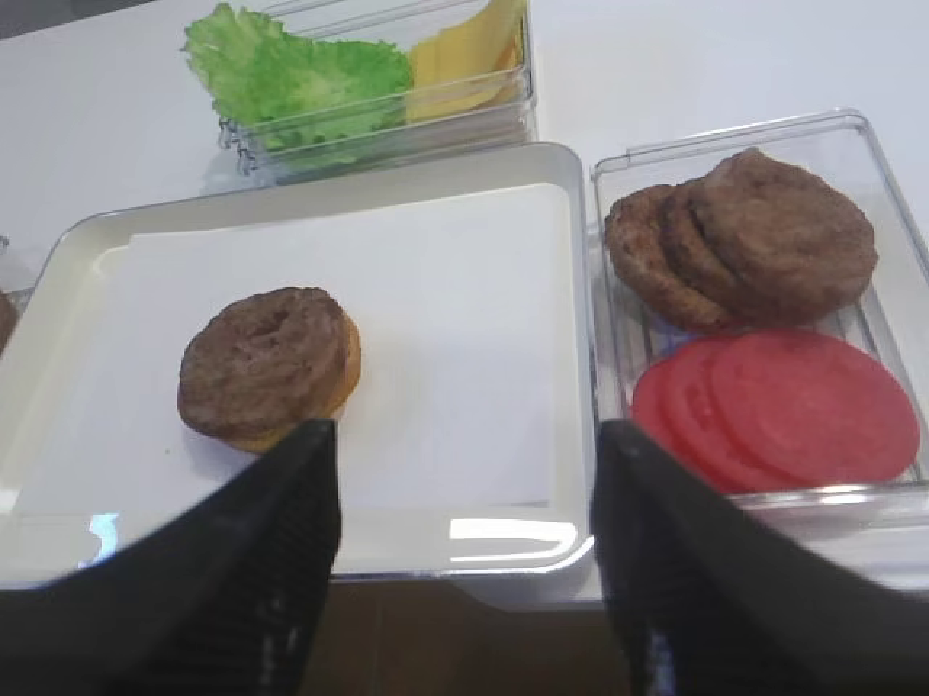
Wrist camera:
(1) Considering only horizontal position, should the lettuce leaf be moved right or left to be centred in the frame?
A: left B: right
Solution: B: right
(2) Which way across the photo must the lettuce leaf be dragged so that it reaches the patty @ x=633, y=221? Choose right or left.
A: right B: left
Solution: A: right
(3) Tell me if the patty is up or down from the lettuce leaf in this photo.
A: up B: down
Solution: B: down
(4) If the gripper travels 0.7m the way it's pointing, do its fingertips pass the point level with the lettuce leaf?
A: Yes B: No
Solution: A: Yes
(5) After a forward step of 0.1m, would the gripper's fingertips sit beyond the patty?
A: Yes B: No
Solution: B: No
